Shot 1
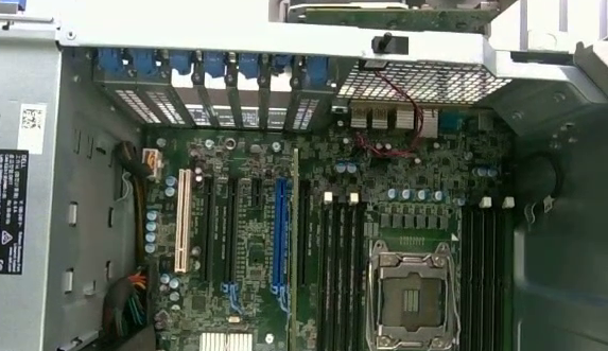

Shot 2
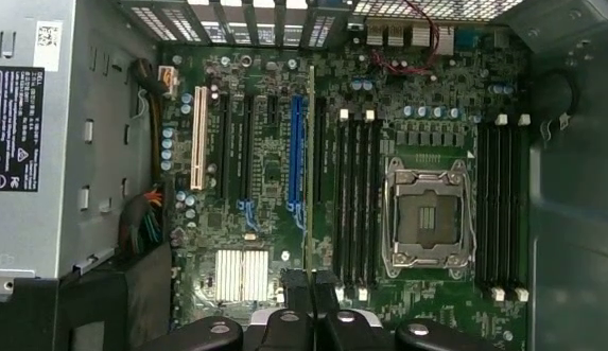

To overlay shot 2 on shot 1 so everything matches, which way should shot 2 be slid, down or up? Down
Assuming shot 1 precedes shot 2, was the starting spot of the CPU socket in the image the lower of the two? Yes
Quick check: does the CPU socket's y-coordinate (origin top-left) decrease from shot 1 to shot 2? Yes
